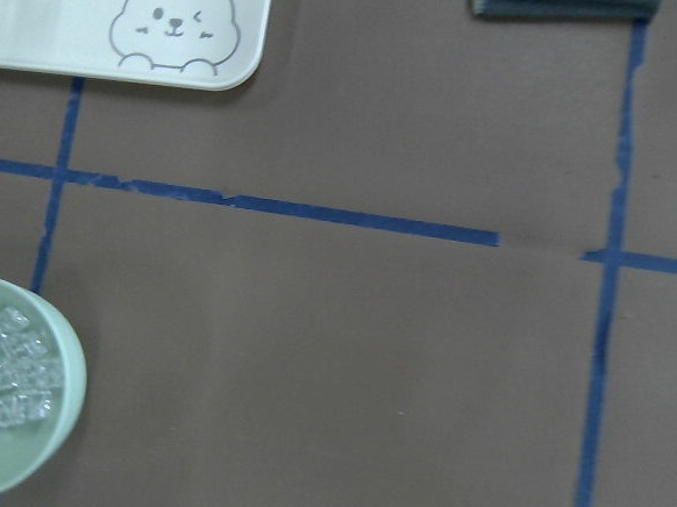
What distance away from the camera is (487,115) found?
37.2cm

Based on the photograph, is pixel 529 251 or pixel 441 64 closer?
pixel 529 251

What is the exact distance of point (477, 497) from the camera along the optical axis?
13.56 inches

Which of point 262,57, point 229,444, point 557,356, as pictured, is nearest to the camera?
point 557,356

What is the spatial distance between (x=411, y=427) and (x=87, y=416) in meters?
0.230

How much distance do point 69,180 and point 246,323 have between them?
176 millimetres

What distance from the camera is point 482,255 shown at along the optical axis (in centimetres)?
36.1

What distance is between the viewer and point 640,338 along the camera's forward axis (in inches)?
13.45

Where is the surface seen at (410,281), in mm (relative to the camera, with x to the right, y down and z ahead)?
(49, 19, 366)

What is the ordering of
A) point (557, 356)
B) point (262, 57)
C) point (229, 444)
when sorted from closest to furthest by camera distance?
point (557, 356) → point (229, 444) → point (262, 57)

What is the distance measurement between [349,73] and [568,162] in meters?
0.164

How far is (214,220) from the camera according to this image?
390 millimetres

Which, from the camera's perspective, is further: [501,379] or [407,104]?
[407,104]

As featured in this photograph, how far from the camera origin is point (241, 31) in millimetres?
401

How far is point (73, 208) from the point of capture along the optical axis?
0.406m

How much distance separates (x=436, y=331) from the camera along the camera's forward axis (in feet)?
1.181

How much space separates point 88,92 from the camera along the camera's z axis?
1.362 feet

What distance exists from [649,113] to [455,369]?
0.214 meters

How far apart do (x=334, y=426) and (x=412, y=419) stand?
0.053m

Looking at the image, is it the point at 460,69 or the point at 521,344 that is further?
the point at 460,69

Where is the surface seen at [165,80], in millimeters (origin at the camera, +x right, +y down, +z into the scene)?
(-126, -126, 395)

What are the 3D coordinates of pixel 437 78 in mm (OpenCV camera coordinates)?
(70, -124, 380)

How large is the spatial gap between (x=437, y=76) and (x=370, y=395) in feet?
0.746
